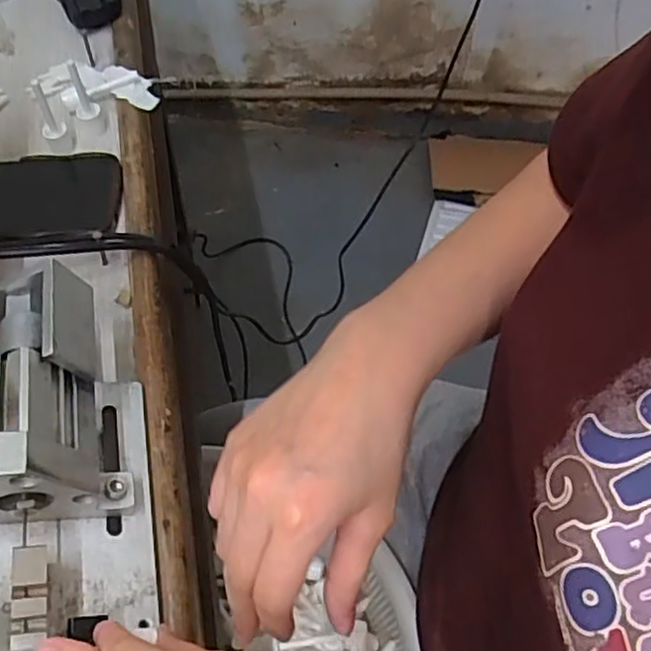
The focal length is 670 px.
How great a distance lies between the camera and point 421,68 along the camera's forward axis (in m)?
1.507

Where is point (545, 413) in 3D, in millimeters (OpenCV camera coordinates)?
(84, 34, 269)

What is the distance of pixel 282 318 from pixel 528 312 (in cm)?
105.5

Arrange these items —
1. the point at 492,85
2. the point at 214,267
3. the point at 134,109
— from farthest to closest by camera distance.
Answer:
the point at 492,85 > the point at 214,267 > the point at 134,109

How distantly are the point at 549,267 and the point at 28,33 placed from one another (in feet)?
1.812

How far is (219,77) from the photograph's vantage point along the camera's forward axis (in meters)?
1.605

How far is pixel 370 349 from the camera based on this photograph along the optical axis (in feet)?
1.004

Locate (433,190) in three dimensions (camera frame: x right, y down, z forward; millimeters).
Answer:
(224, -284, 1475)

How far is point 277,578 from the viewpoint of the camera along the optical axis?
0.272 meters

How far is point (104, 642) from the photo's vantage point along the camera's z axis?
267mm

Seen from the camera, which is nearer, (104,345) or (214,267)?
(104,345)

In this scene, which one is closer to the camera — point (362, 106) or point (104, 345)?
point (104, 345)

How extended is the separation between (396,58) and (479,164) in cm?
28.6

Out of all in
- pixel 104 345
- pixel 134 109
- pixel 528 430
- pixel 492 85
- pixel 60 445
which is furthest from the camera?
pixel 492 85

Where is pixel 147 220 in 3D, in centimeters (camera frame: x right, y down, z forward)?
(-13.2, -7.7, 48.9)

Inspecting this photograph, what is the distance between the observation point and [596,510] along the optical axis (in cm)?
23.9

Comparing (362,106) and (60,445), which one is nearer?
(60,445)

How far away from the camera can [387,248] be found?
4.822 ft

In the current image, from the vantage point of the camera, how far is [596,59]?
58.42 inches

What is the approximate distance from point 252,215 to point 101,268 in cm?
110.5

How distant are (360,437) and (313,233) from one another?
134.7cm

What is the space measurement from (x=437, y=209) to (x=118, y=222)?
1.064 metres

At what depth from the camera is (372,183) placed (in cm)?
161.0
